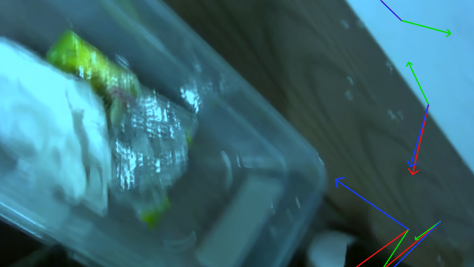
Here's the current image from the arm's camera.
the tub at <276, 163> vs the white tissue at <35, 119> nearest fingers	the tub
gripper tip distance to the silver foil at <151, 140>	0.155 m
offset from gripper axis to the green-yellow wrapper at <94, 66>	left: 0.081 m, up: 0.038 m
